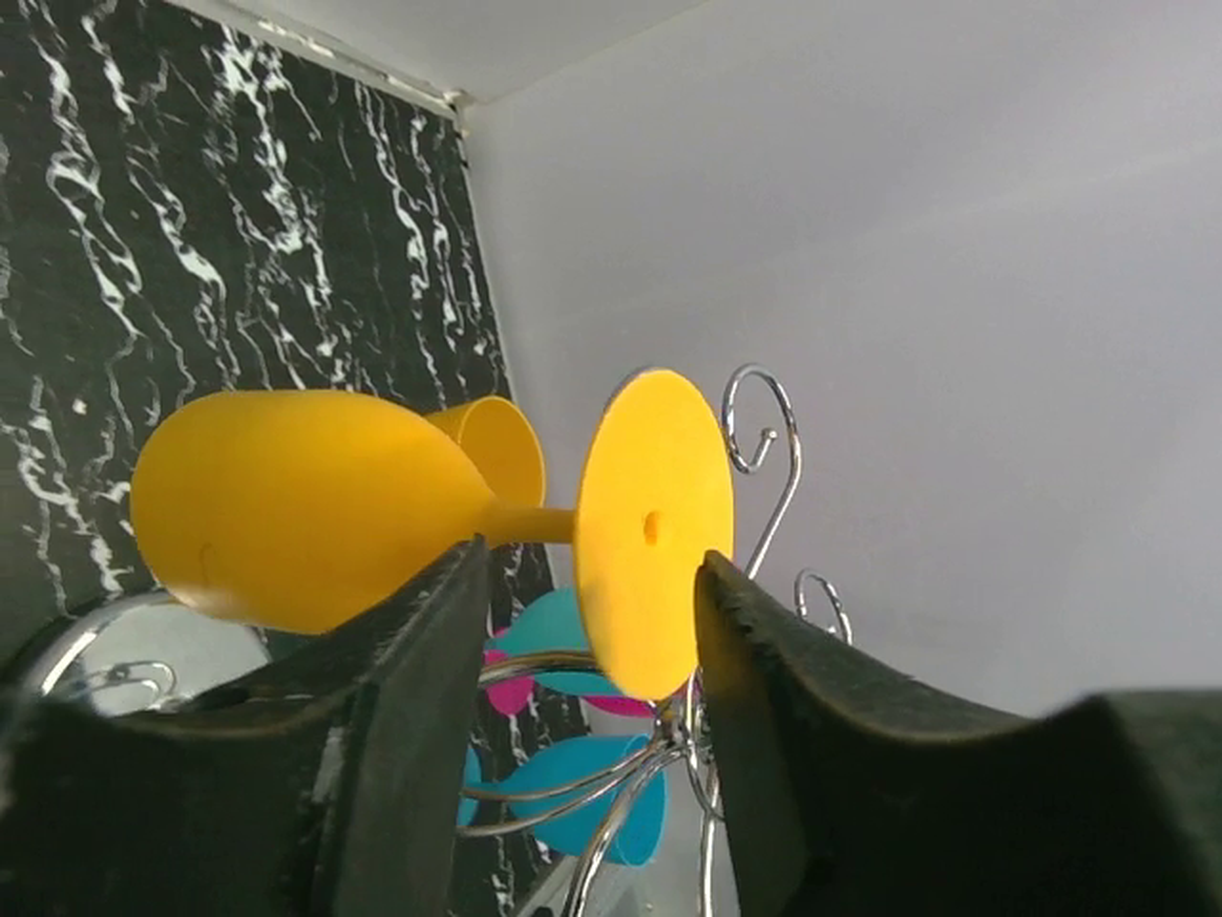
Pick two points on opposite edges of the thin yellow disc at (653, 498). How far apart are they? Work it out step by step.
Physical size ≈ 7.2 cm
Opposite edges: (653, 369), (653, 698)
Size in pixels = 698 - 369 = 329 px
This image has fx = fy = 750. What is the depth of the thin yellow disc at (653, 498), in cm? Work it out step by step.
Distance from the camera = focal length × physical size / size in pixels = 750 × 7.2 / 329 = 16.4 cm
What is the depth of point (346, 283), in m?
0.57
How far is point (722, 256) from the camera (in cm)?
68.6
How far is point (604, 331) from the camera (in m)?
0.75
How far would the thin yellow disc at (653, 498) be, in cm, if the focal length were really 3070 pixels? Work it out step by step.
Distance from the camera = focal length × physical size / size in pixels = 3070 × 7.2 / 329 = 67.2 cm
